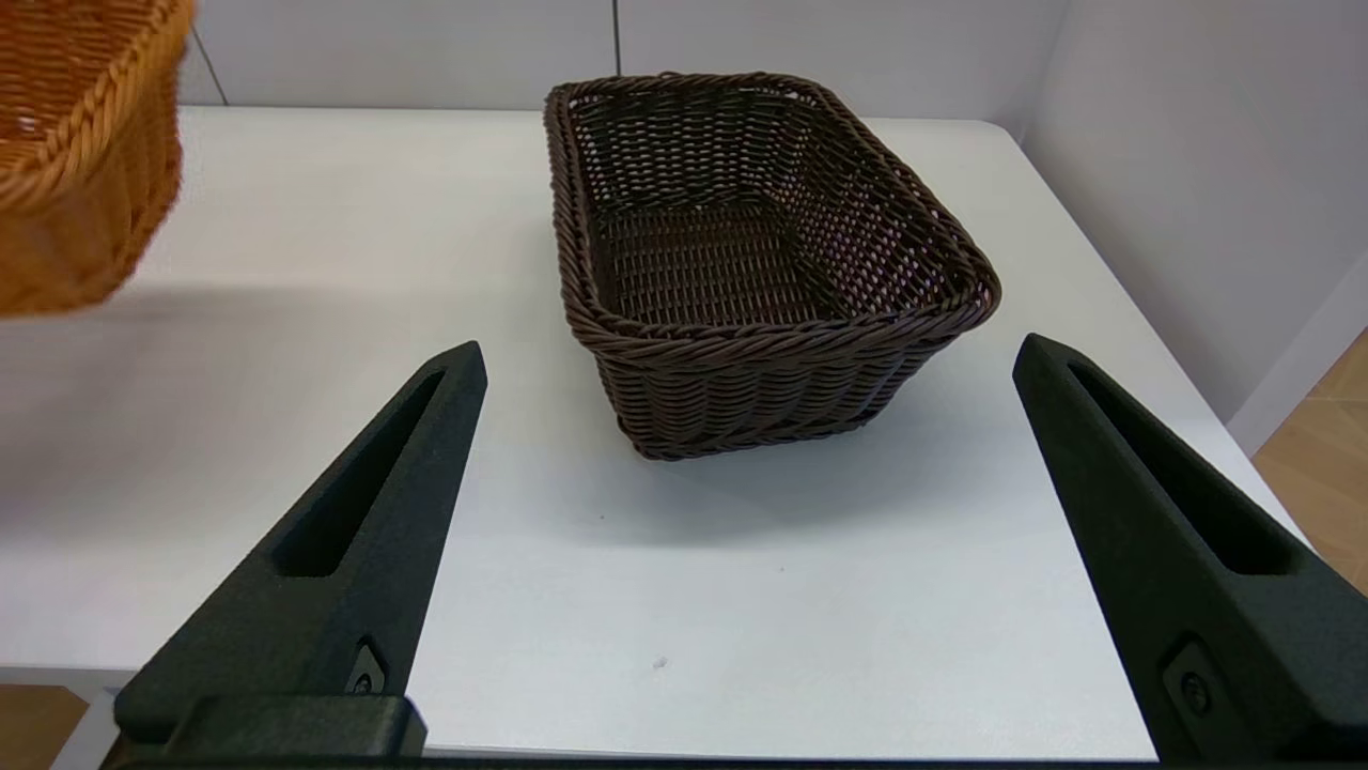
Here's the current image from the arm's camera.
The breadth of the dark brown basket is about 215 millimetres.
